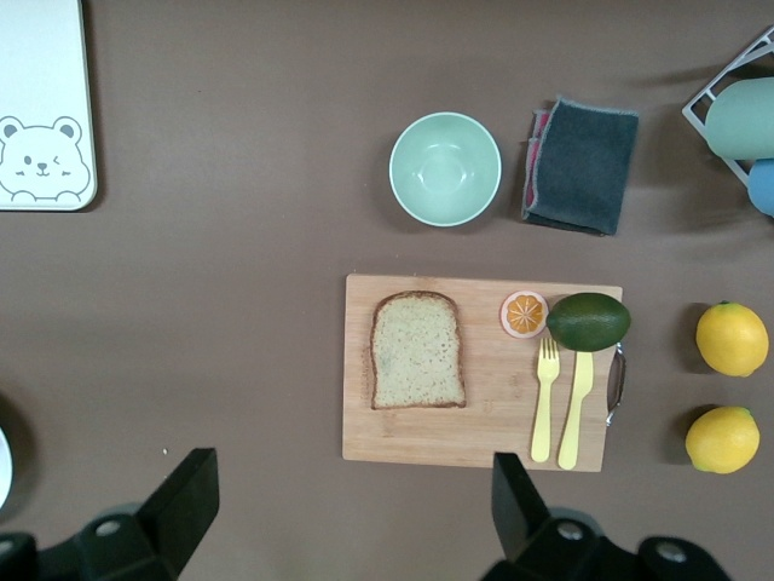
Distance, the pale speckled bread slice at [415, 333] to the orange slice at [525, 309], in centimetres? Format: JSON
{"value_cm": 13.4}
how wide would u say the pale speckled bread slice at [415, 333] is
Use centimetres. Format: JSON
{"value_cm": 10.9}
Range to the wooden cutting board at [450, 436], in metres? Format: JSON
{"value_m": 0.589}
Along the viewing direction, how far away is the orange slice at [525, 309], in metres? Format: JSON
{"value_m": 0.556}
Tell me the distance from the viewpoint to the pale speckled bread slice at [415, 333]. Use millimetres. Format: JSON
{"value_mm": 570}
